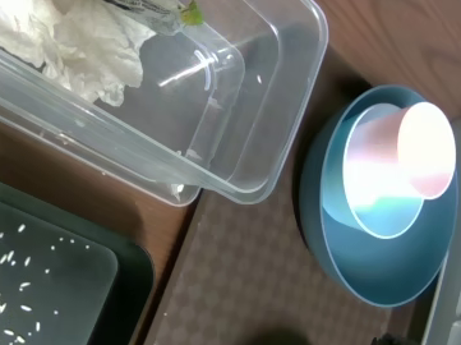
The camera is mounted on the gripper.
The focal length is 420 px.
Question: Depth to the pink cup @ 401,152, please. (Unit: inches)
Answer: 12.2 inches

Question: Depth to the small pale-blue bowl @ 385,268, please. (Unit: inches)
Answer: 16.2 inches

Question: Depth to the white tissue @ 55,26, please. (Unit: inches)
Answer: 9.3 inches

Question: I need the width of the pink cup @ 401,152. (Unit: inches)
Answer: 3.6 inches

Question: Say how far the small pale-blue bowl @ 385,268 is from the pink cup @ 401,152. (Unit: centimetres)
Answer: 15.0 centimetres

